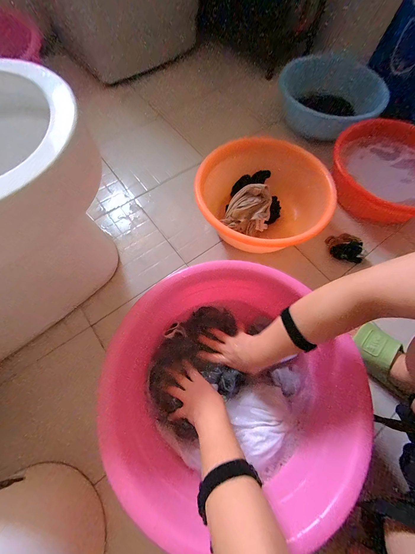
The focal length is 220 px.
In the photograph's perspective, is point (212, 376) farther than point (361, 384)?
Yes

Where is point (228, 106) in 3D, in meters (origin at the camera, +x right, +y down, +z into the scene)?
(0.066, -0.534, 0.703)

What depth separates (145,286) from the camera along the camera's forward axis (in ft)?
2.03

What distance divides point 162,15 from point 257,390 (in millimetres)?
932

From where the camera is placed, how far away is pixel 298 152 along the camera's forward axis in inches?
25.41

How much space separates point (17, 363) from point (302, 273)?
0.77 m

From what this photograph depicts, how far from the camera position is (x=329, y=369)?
0.46 meters

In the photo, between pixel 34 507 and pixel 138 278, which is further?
pixel 138 278

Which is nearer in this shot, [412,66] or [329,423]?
[329,423]

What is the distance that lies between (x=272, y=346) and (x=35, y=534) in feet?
1.56

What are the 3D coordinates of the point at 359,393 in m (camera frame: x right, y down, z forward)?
(0.279, 0.214, 0.411)

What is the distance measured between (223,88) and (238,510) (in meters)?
0.88

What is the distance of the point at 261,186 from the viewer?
609 millimetres

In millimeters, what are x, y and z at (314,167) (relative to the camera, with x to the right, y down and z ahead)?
(303, -311, 638)

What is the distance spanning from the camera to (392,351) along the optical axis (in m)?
0.52

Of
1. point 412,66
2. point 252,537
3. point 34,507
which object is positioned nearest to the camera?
point 252,537

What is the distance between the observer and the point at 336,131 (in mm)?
780

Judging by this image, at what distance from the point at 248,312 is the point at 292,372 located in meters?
0.16

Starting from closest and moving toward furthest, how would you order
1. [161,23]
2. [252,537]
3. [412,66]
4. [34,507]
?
[252,537]
[34,507]
[412,66]
[161,23]

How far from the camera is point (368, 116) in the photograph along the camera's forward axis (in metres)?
0.72

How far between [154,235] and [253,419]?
54.4 cm

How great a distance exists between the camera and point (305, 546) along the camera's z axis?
301mm

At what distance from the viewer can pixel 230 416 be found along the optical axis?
468 mm
